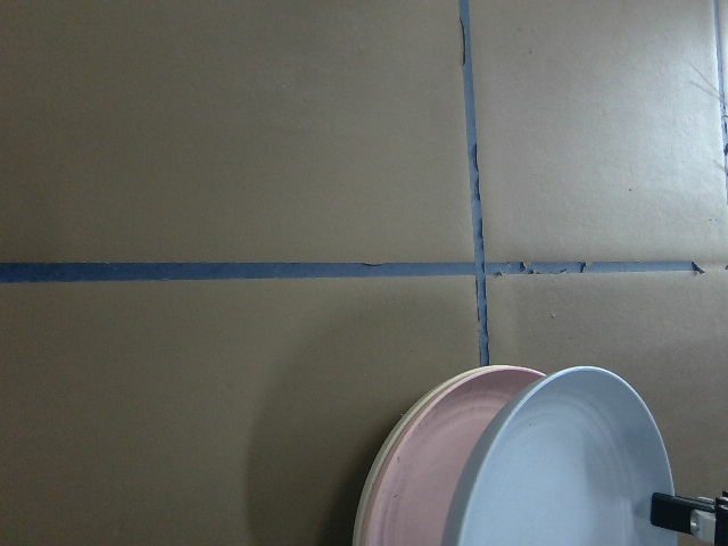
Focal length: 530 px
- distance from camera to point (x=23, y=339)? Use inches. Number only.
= 10.3
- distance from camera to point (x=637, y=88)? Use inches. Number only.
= 21.1
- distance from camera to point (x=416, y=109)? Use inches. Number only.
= 15.4
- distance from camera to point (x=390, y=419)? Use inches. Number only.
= 14.3
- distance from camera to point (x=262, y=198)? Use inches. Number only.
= 12.9
